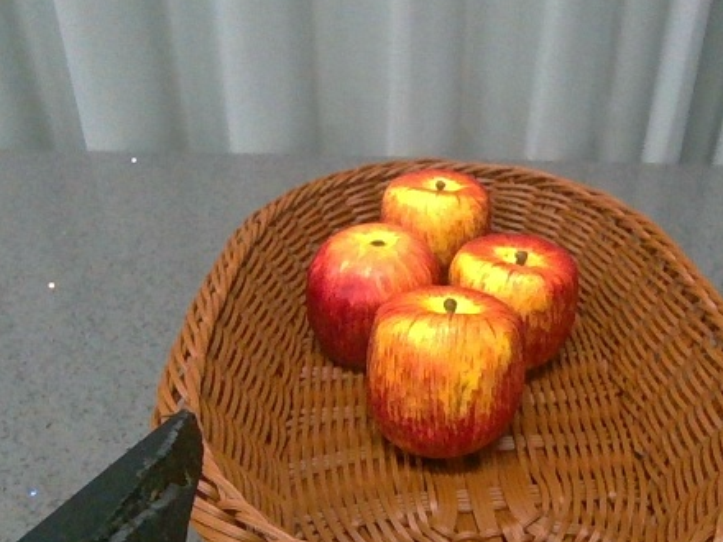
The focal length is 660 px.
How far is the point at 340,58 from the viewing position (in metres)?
0.662

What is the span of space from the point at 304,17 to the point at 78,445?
18.58 inches

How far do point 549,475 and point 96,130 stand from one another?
1.927 feet

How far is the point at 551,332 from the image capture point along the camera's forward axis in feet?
1.013

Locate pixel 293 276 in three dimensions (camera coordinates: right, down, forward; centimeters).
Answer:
(-3.9, 0.3, 38.7)

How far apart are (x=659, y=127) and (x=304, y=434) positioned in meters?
0.511

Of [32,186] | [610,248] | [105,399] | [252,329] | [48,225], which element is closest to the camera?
[252,329]

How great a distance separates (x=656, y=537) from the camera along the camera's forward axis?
234mm

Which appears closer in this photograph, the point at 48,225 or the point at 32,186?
the point at 48,225

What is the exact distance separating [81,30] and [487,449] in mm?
564

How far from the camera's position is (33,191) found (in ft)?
1.977

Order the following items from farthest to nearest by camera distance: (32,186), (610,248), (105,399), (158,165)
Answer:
1. (158,165)
2. (32,186)
3. (610,248)
4. (105,399)

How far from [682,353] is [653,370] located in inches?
0.68

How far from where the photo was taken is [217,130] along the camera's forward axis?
70.4 centimetres

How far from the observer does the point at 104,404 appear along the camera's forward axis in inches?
13.30

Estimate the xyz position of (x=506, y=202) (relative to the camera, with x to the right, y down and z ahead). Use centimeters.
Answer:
(9.8, -4.6, 43.5)

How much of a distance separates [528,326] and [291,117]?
1.467 feet

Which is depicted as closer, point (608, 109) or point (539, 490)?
point (539, 490)

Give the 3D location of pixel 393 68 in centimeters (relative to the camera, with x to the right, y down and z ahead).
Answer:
(3.2, -19.5, 63.4)

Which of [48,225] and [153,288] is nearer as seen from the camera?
[153,288]

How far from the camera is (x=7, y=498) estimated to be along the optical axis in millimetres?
286

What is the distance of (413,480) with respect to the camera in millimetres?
271

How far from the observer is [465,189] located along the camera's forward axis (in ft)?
1.271
